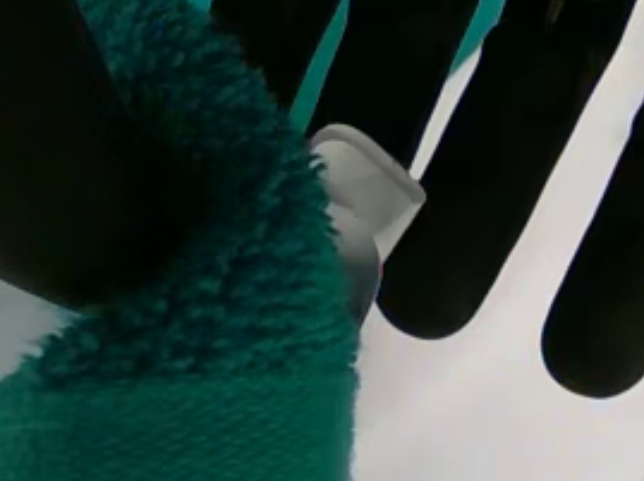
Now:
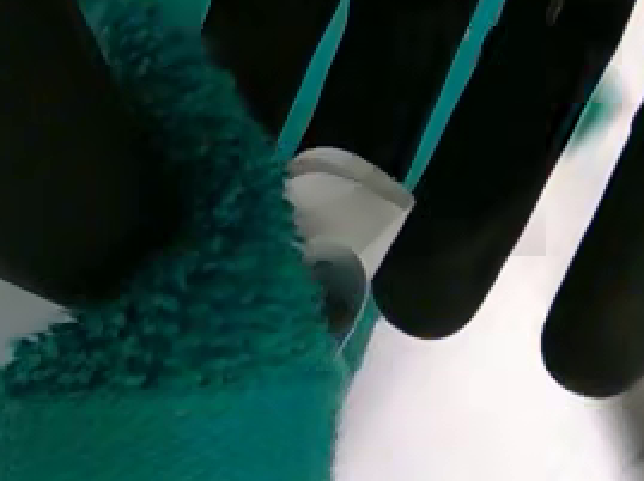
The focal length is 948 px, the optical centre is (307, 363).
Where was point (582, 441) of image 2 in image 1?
hidden
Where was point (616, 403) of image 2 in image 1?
out of view
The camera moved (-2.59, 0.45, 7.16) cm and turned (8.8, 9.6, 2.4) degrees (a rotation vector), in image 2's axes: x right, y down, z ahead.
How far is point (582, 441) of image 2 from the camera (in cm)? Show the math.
Same point in image 1: hidden, so can't triangulate
Depth by eye ~ 31.4 cm
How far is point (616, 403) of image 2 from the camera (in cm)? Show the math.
Same point in image 1: out of view, so can't triangulate
Depth by eye ~ 33.3 cm
